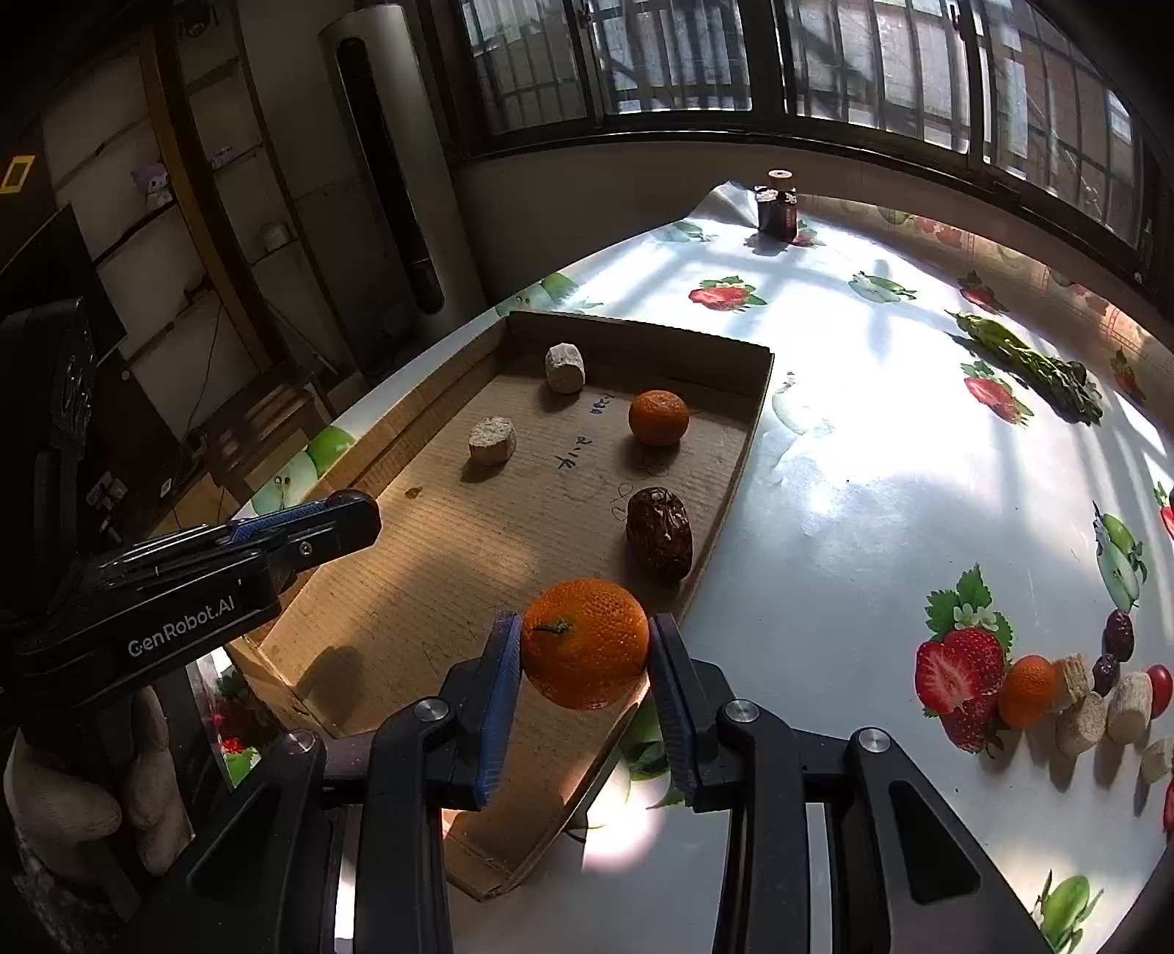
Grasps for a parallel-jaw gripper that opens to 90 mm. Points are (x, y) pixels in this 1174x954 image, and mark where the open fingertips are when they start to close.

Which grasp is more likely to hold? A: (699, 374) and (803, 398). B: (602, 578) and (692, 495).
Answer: B

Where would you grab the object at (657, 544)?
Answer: [[608, 496], [757, 544]]

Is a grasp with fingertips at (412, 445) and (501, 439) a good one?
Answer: No

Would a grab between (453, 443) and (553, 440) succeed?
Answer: Yes

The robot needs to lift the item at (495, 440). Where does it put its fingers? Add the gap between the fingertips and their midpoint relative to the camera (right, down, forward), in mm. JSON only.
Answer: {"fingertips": [[458, 465], [534, 434]], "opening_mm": 50, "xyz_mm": [-50, -34, 267]}

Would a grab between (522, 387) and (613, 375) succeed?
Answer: Yes

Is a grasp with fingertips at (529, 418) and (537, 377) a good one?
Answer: No

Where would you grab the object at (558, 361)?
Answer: [[534, 384], [601, 375]]

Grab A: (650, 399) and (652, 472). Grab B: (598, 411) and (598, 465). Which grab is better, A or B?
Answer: A

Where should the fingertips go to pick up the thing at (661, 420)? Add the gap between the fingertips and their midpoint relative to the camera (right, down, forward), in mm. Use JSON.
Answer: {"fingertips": [[600, 434], [717, 428]], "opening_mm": 68, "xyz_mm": [45, -43, 252]}

